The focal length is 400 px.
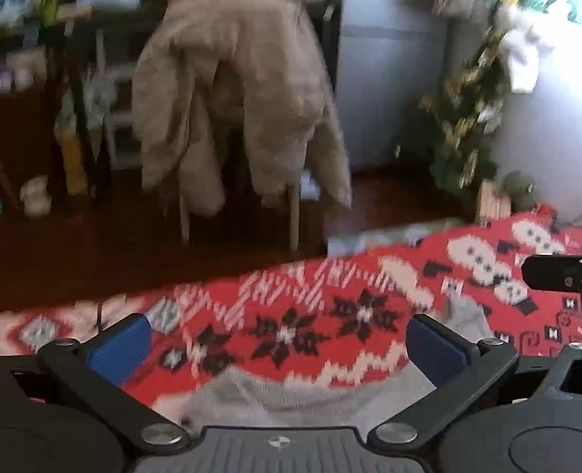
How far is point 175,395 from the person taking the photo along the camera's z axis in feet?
0.960

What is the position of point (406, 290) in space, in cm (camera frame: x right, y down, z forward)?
(12.2, 5.8, 40.8)

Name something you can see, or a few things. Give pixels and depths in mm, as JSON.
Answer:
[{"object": "grey garment", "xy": [297, 398], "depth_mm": 284}, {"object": "red blanket", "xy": [324, 312], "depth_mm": 381}]

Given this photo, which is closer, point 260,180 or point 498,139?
point 260,180

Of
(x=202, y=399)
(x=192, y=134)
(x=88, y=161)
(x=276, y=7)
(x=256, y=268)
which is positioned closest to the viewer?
(x=202, y=399)

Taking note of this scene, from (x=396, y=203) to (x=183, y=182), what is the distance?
2.760 ft

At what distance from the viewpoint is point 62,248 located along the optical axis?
4.026 ft

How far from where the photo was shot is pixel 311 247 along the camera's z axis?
127.3 cm

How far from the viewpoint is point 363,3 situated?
127.5 centimetres

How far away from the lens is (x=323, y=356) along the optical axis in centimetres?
33.6

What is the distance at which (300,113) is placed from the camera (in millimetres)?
903

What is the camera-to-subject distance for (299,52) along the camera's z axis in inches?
33.96

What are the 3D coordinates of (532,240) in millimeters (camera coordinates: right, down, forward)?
(342, 8, 489)

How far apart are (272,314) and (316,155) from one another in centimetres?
79.9

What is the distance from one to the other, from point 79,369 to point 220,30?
0.906m

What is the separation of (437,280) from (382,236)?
0.916 meters

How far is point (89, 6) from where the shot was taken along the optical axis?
103.8cm

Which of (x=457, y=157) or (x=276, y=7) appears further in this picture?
(x=457, y=157)
